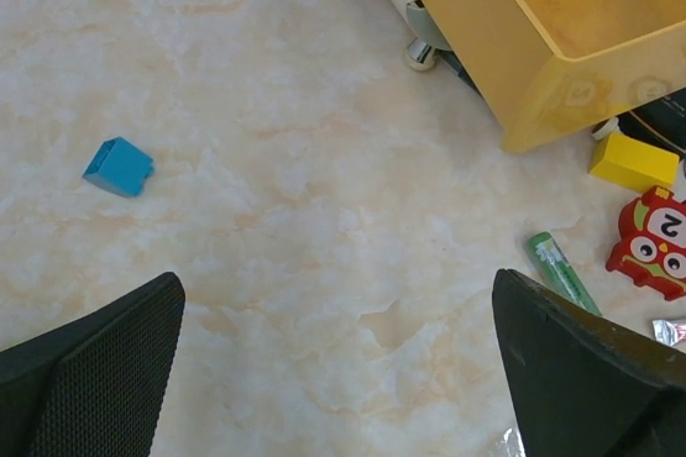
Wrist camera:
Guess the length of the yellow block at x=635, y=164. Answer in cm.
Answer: 5.5 cm
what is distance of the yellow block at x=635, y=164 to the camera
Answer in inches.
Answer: 14.6 in
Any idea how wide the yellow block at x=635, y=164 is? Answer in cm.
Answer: 3.3 cm
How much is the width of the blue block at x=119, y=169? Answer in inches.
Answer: 1.4 in
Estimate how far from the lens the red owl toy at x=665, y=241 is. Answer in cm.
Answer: 35.7 cm
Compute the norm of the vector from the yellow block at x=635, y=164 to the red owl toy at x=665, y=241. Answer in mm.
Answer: 56 mm
